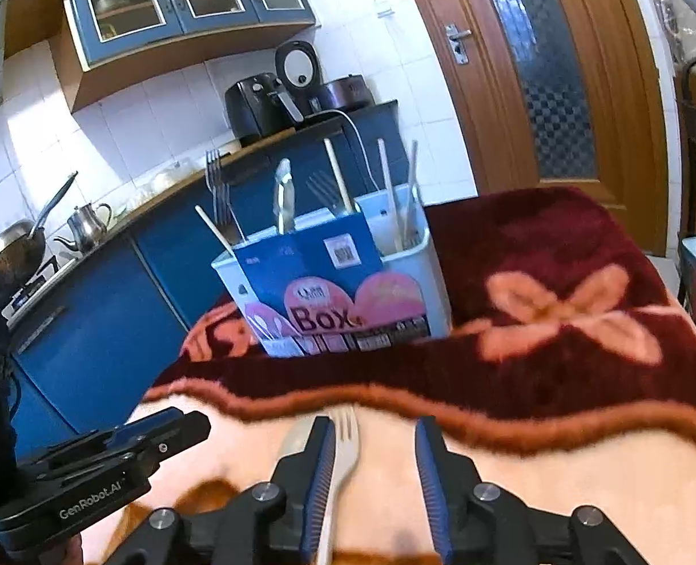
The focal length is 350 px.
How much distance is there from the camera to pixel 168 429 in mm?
166

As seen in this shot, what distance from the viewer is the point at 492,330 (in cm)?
25.1

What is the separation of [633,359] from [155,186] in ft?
4.001

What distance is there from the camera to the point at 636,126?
880 mm

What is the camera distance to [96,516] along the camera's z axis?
0.090m

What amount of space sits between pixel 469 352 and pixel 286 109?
118.4 cm

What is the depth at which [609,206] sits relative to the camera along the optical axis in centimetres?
111.6

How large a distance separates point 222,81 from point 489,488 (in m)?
1.711

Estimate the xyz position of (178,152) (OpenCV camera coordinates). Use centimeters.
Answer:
(-67.7, -54.3, 122.8)

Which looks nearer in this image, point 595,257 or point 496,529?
point 496,529

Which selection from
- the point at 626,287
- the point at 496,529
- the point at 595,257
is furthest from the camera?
the point at 595,257

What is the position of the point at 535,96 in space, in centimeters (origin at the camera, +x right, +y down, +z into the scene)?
(69.0, -75.5, 107.5)

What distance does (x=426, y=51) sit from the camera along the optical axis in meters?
1.219

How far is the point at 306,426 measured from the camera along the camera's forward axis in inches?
9.22

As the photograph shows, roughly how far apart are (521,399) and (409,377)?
84mm

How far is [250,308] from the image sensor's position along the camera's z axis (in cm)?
30.9

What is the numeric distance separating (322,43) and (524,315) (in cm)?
168.6

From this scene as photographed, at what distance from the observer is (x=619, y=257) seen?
26.3cm

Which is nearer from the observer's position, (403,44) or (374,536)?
(374,536)

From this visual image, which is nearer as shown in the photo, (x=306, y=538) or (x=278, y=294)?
(x=306, y=538)

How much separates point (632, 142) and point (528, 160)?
0.460 m

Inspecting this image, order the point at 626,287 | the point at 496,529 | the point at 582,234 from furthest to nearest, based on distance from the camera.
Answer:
the point at 582,234 > the point at 626,287 > the point at 496,529

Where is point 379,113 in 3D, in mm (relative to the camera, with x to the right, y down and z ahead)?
(124, -734, 1385)
